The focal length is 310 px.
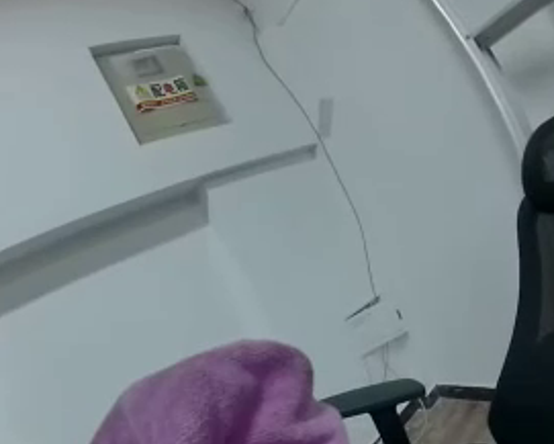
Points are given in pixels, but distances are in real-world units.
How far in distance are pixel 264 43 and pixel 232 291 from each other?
1325 mm

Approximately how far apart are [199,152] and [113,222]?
1.397ft

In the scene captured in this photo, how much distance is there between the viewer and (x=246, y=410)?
0.098 metres

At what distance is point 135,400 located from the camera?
0.095m

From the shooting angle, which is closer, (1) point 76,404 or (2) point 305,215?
(1) point 76,404

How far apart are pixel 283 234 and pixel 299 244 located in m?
0.086

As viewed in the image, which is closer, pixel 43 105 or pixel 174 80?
pixel 43 105

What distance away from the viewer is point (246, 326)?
1.189 metres

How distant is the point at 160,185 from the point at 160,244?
0.748ft

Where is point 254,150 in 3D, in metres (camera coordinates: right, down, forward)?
(-0.088, -0.303, 1.348)

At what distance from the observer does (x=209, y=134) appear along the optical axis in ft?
4.135

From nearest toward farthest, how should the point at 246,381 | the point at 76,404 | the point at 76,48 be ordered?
the point at 246,381 → the point at 76,404 → the point at 76,48

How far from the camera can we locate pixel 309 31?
1.480 m

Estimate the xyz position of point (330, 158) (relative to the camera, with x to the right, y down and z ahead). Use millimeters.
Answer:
(260, -308, 1591)

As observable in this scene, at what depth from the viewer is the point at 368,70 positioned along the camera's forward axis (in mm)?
1345

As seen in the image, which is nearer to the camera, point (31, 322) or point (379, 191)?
point (31, 322)

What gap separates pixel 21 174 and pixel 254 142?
0.923 m

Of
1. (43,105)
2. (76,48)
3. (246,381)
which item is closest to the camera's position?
(246,381)

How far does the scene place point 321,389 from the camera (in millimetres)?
1211

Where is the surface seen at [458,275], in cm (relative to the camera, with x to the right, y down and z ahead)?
(75.1, 18.1, 124.8)

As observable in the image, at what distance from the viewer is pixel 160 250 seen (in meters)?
1.111

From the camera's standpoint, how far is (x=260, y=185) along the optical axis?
138.1 cm

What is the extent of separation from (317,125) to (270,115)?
0.802 ft
